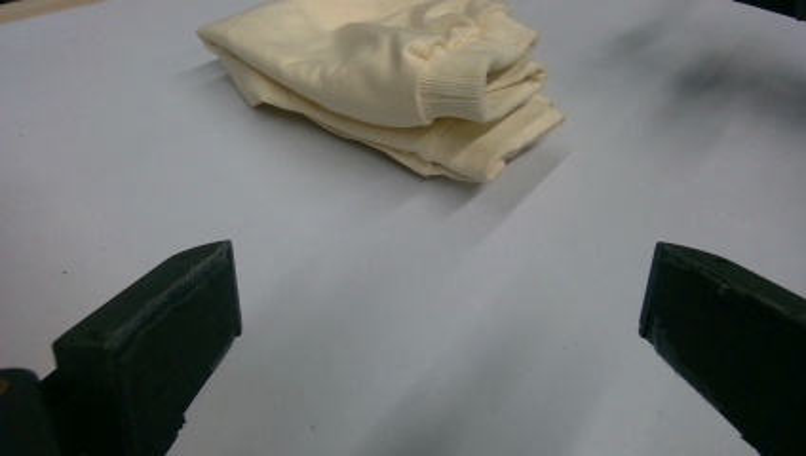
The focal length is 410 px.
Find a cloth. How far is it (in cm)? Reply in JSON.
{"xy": [409, 73], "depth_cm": 17.5}
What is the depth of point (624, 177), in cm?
24.2
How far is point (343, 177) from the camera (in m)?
0.225
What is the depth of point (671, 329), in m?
0.078
